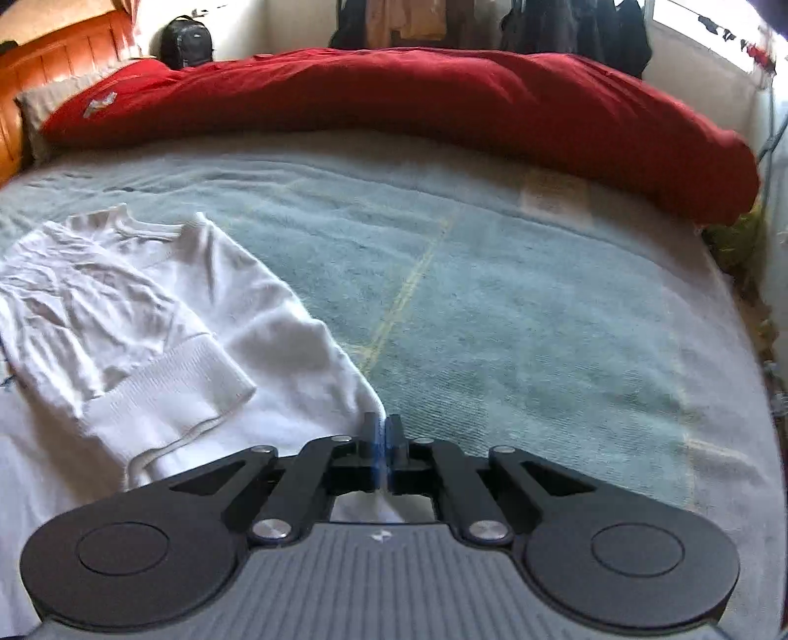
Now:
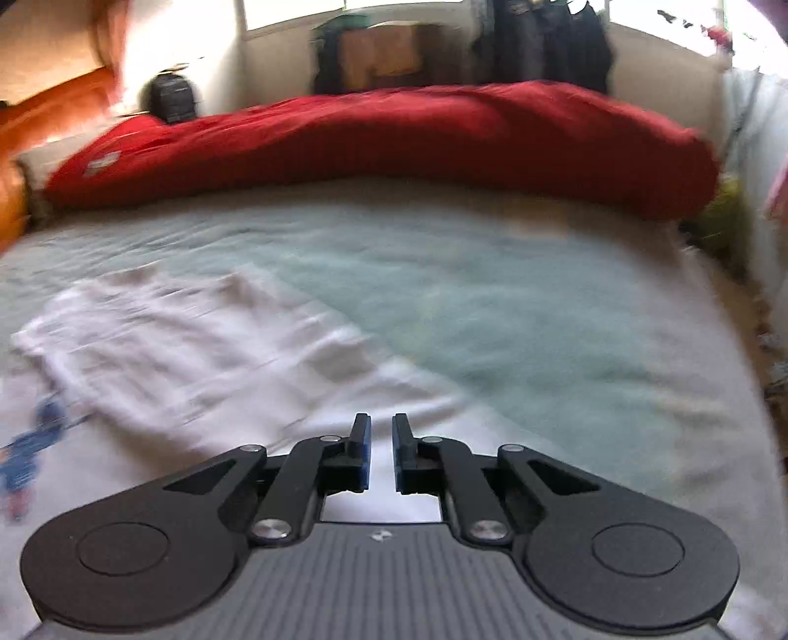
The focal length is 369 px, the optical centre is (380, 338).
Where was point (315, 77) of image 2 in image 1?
[335, 33]
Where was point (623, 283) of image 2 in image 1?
[648, 285]
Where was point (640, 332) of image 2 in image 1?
[665, 347]
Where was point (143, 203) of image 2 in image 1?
[134, 144]
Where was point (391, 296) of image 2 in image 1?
[367, 262]
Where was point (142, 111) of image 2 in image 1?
[149, 55]
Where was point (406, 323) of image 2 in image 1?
[379, 297]
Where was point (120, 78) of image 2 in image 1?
[136, 21]
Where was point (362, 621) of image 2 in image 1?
on the gripper
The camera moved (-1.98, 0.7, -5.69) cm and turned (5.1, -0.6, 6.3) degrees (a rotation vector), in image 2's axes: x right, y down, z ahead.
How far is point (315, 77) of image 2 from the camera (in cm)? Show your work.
Match in image 1: (335, 33)
Lens distortion: too large to triangulate
Estimated depth ~ 145.0 cm
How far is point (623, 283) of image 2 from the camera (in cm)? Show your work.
Match in image 1: (648, 285)
Lens distortion: too large to triangulate
Estimated depth ~ 29.8 cm
